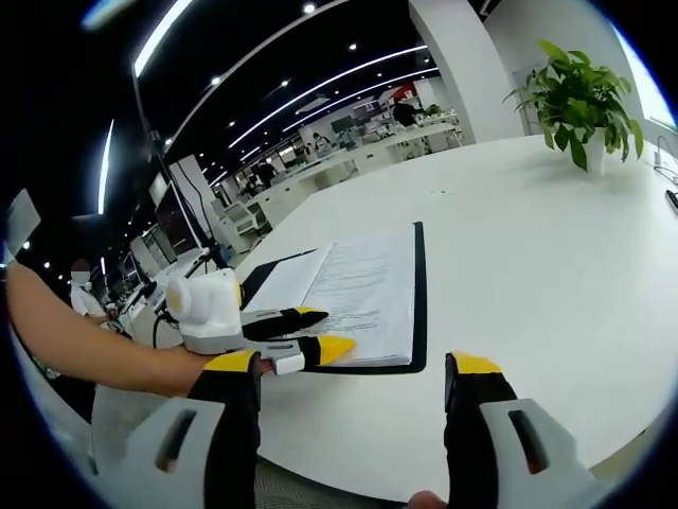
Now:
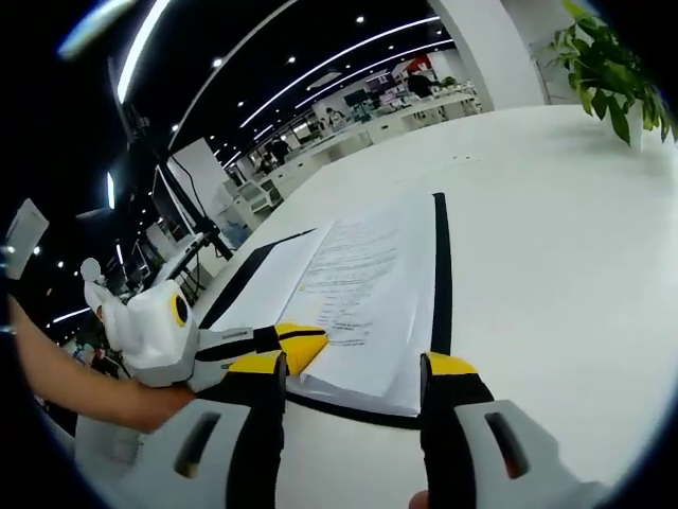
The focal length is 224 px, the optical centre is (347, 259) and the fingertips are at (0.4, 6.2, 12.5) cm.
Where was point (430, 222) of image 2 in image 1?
[411, 245]
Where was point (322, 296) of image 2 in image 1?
[331, 298]
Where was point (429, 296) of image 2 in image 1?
[411, 301]
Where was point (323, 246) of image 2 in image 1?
[327, 262]
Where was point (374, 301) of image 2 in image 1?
[373, 301]
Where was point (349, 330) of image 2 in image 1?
[355, 320]
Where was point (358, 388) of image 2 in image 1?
[363, 361]
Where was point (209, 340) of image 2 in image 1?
[245, 319]
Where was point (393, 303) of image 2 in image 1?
[388, 304]
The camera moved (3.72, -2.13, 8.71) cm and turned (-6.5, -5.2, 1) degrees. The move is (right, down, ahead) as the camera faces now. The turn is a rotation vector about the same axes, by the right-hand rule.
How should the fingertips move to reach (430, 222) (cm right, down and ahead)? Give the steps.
Same point in image 1: (411, 245)
Lens distortion: small
Without the rotation = (411, 245) rotated by (6.5, 5.2, -1) degrees = (434, 217)
Shift in y = 217 − 222 = -5 px, too small to triangulate
Estimated depth ≈ 27.5 cm
Right of the camera ≈ 10.8 cm
Down from the camera ≈ -4.8 cm
From the fingertips = (right, down, depth) − fingertips = (10.8, -4.8, 27.5) − (0.4, 6.2, 12.5) = (10.4, -11.0, 15.0) cm
Would closing now pinch that exact spot? no
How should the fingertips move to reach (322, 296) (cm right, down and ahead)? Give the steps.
Same point in image 1: (331, 298)
Lens distortion: small
Without the rotation = (331, 298) rotated by (6.5, 5.2, -1) degrees = (352, 272)
Shift in x = 352 − 322 = 30 px
Pixels from centre = 352 − 347 = 5 px
Depth = (focal length × move right − pixels from centre × move ahead) ÷ shift = (224 × 3.72 − 5 × 8.71) ÷ 30 = (833.28 − 43.55) ÷ 30 = 789.73 ÷ 30 = 26.3 cm
Right of the camera = (x − centre x) × depth ÷ focal length = (322 − 347) × 26.3 ÷ 224 = -2.9 cm
Down from the camera = (y − centre y) × depth ÷ focal length = (296 − 259) × 26.3 ÷ 224 = 4.3 cm
From the fingertips = (right, down, depth) − fingertips = (-2.9, 4.3, 26.3) − (0.4, 6.2, 12.5) = (-3.3, -1.9, 13.8) cm
Would closing now pinch that exact spot? no
